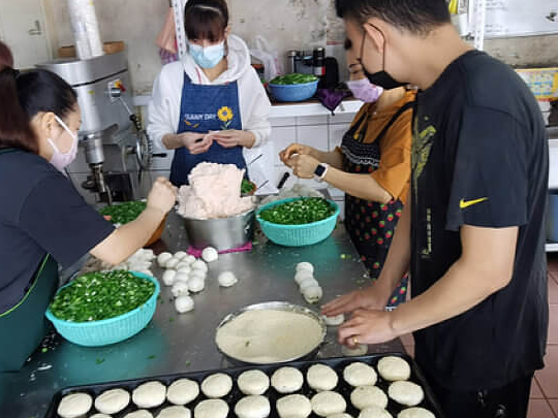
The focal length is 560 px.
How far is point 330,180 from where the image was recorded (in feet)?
6.95

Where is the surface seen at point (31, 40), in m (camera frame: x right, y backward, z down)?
(-1.89, -4.27, -1.27)

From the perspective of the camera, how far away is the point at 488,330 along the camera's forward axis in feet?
4.70

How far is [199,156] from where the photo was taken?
9.68 feet

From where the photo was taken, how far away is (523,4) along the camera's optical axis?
416cm

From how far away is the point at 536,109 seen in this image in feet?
4.16

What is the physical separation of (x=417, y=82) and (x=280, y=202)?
1.08 metres

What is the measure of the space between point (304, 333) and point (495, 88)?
785 millimetres

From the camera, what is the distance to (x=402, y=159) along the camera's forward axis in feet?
6.56

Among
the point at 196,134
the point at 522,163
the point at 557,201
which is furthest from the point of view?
the point at 557,201

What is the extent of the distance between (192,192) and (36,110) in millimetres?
708

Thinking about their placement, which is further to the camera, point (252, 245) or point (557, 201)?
point (557, 201)

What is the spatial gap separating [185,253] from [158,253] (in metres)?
0.18

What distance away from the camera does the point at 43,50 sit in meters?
4.27

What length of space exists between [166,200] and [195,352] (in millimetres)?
555

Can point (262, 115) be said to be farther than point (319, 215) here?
Yes

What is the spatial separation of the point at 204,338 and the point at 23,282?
544mm

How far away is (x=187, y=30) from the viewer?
9.10ft

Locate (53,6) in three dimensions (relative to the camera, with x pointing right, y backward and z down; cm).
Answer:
(-172, -428, -153)

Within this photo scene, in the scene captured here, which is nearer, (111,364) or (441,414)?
(441,414)

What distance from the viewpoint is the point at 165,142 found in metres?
2.91

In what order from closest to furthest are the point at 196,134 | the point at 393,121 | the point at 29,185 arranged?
the point at 29,185, the point at 393,121, the point at 196,134

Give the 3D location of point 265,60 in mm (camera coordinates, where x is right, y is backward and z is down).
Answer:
(-111, -4194, -1083)
